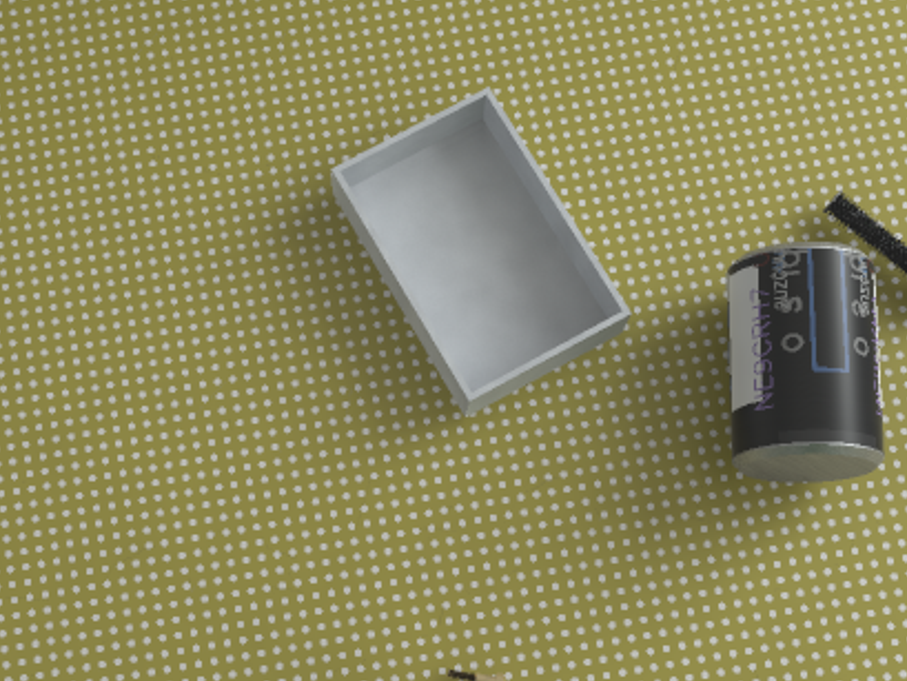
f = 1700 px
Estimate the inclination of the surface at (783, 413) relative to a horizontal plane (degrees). 30
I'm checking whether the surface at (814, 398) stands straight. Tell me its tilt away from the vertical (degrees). 83
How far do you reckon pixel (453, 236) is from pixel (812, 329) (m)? 0.201
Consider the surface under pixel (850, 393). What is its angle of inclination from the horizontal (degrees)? 22
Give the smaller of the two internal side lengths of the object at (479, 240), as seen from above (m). 0.091
